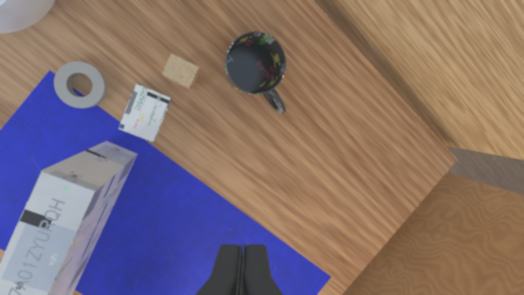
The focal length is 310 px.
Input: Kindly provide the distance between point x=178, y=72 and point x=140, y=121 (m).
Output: 0.122
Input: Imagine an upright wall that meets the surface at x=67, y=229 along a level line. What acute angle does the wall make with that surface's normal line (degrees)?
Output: 0
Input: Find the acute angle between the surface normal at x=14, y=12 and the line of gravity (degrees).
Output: 88
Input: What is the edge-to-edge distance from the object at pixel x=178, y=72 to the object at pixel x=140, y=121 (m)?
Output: 0.023
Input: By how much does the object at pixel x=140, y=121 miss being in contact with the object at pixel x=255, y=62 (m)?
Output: 0.083
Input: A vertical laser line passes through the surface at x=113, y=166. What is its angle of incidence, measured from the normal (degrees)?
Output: 90
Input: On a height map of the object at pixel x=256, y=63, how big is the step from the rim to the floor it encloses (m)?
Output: 0.077
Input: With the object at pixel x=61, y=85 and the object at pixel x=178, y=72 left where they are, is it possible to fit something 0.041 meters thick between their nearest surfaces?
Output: yes
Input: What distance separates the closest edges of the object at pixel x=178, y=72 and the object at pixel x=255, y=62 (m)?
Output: 0.033
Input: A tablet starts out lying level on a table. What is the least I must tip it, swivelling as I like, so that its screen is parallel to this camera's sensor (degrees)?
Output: 14
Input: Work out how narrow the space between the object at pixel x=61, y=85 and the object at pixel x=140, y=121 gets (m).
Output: 0.033
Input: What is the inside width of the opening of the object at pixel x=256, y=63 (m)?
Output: 0.076
